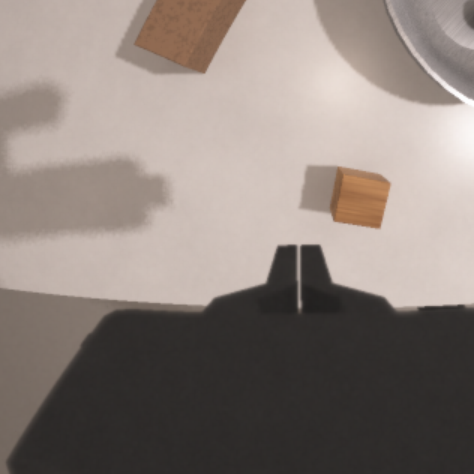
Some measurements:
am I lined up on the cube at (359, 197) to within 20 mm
no

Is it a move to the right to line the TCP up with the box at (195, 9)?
no

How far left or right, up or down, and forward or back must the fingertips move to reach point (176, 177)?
92 mm to the left, 3 mm up and 137 mm forward to get there.

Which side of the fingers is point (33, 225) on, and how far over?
Just about 246 mm to the left.

